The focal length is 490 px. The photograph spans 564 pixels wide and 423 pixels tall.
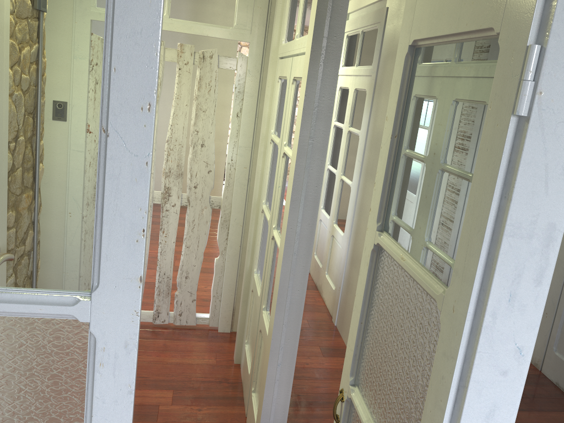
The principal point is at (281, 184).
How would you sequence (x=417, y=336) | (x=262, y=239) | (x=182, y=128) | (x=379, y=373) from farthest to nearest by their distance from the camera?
(x=182, y=128) → (x=262, y=239) → (x=379, y=373) → (x=417, y=336)

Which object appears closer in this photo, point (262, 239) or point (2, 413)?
point (2, 413)

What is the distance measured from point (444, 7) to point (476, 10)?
131 millimetres

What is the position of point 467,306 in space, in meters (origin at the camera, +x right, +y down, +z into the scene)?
(0.30, 0.20, 0.79)

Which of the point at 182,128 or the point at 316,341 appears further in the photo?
the point at 316,341

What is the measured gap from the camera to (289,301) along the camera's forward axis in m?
2.03

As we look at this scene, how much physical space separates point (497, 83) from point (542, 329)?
3.75 meters

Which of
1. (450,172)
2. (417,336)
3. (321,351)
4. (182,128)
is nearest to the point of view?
(450,172)

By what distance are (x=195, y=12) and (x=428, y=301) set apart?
636 cm

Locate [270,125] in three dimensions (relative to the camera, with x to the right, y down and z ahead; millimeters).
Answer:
(-69, -358, 2990)

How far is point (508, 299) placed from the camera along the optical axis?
763 mm

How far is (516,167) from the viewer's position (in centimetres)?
72

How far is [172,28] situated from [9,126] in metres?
2.82

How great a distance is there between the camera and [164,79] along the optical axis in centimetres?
672

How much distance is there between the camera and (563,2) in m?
0.67

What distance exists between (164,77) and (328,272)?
3.76m

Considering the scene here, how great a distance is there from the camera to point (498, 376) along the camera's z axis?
0.79 metres

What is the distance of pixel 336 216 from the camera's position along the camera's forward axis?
4485mm

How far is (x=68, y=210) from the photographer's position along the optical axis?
660mm

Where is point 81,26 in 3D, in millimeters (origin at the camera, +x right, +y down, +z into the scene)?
(-252, -199, 613)

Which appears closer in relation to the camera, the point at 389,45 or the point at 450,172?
the point at 450,172

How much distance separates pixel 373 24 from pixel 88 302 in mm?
3673

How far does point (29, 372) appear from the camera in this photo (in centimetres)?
70
